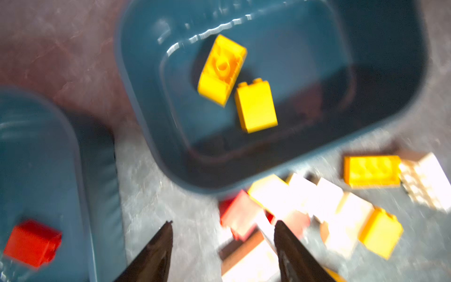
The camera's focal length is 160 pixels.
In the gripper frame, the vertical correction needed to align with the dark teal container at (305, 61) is 8.1 cm up.
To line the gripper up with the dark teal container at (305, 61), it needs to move 10.0 cm right.
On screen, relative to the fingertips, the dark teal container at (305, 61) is higher.
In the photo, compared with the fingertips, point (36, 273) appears lower.
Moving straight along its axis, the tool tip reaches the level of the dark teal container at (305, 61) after 14.6 cm.
